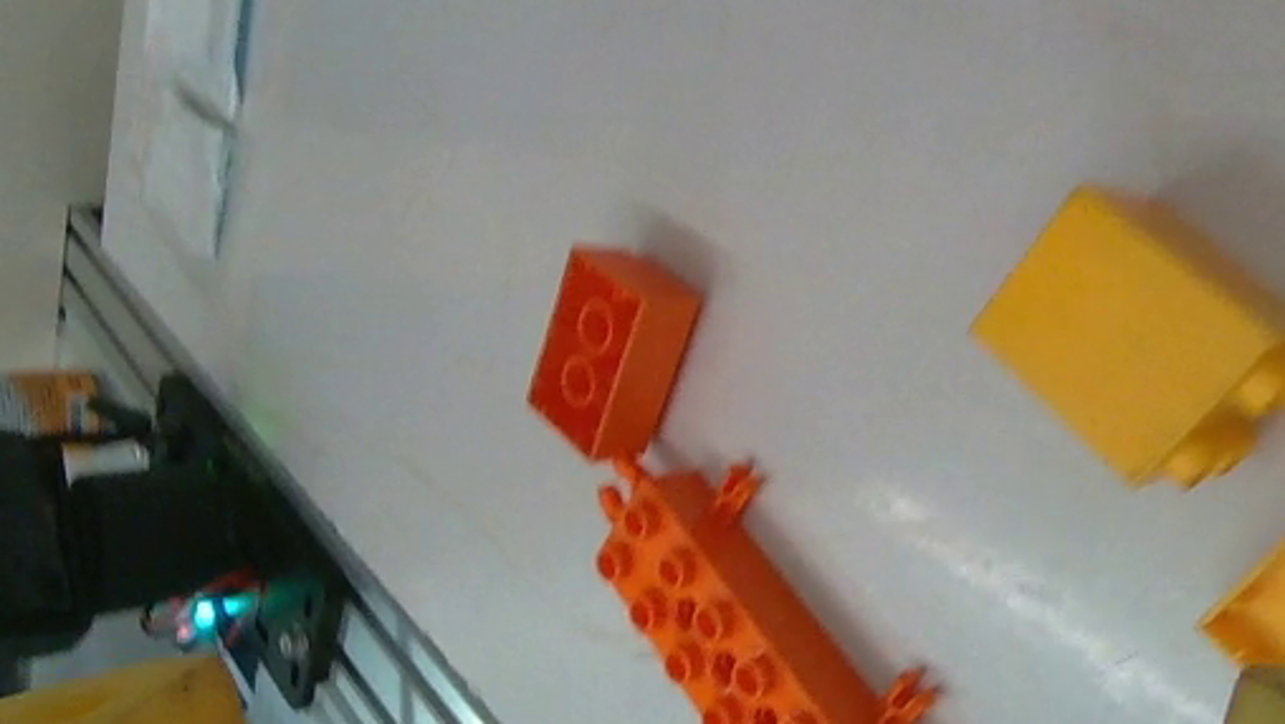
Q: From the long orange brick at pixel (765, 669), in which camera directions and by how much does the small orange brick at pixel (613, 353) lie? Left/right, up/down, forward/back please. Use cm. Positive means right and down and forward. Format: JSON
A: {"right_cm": -3.7, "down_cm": -7.0, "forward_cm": 3.4}
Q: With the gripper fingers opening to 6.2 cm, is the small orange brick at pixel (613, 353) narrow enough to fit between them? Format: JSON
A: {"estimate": true}
